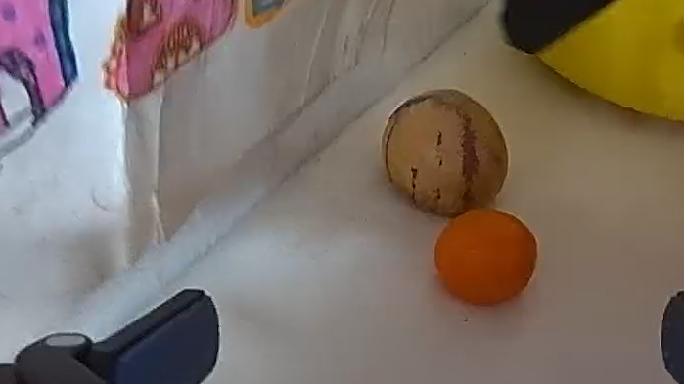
I'm wondering whether the small orange @ (483, 254) is less wide than 20 mm.
A: No B: Yes
A
Need depth of the tan fruit @ (445, 152) from the camera.
A: 814 mm B: 467 mm C: 268 mm
C
What distance separates the small orange @ (483, 254) from the camera?
A: 155 mm B: 235 mm
B
